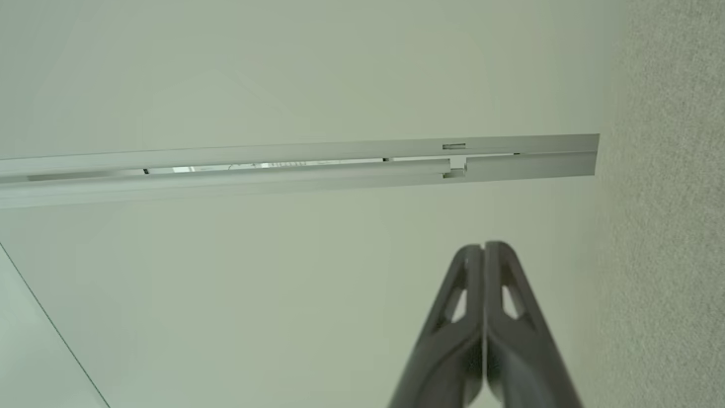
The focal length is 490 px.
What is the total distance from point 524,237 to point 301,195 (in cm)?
37.3

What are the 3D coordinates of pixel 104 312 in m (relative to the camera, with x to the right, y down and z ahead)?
(-0.461, 0.200, 0.988)

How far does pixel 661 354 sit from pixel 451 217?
547mm

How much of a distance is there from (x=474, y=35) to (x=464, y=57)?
0.033 meters

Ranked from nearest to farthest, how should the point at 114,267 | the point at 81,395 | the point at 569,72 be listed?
1. the point at 569,72
2. the point at 114,267
3. the point at 81,395

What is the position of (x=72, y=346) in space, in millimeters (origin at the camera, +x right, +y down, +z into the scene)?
(-543, 273, 1039)

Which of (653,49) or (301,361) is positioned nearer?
(653,49)

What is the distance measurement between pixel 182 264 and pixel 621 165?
0.773 meters

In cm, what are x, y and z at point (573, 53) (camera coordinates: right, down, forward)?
(28.7, -20.8, 63.6)

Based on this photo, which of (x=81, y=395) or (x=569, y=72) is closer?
(x=569, y=72)

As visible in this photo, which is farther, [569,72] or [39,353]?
[39,353]

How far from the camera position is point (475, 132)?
0.720 meters

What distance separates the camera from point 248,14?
0.681 m

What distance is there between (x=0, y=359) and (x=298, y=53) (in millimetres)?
865

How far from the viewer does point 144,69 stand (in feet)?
2.441

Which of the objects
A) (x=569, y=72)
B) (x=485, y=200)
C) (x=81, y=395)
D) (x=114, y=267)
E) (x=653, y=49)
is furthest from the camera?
(x=81, y=395)

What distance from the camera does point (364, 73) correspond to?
698 millimetres

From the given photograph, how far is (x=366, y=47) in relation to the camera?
67.8 centimetres

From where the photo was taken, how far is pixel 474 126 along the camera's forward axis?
71.5cm

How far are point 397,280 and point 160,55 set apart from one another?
49.2 cm

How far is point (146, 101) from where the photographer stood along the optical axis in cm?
76.8

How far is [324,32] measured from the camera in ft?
2.224

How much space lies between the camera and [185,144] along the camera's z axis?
0.798m
